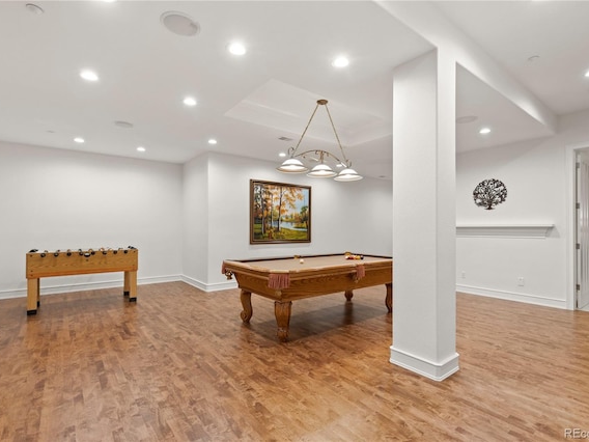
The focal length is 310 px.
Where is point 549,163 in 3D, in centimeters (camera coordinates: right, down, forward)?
(406, -92, 486)

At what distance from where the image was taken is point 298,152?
6105 millimetres

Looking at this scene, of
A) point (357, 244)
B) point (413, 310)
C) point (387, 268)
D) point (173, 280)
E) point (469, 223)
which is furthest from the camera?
point (357, 244)

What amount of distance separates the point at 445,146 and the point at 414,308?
1.38 meters

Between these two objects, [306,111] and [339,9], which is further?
[306,111]

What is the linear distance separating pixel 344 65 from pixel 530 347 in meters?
3.36

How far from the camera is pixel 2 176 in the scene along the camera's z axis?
5493 millimetres

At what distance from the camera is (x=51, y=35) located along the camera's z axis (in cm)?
249

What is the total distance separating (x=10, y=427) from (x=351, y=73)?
12.1 feet

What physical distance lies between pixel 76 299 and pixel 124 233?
159 centimetres

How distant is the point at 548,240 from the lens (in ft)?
15.8

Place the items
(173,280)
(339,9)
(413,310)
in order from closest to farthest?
1. (339,9)
2. (413,310)
3. (173,280)

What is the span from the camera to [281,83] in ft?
13.0

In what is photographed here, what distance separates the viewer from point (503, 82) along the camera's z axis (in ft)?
10.8

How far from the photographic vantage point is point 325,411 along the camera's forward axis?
2.08m

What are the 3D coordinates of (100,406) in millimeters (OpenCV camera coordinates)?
(-1349, 1286, 2173)

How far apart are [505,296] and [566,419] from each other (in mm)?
3811

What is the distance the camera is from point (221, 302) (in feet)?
16.8

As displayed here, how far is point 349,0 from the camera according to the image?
2.02 m

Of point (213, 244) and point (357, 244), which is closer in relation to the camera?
point (213, 244)

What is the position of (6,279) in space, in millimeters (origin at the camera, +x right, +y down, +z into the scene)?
(-5005, 1018, 5472)

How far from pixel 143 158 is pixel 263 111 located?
3523 millimetres

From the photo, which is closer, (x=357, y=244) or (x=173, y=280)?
(x=173, y=280)
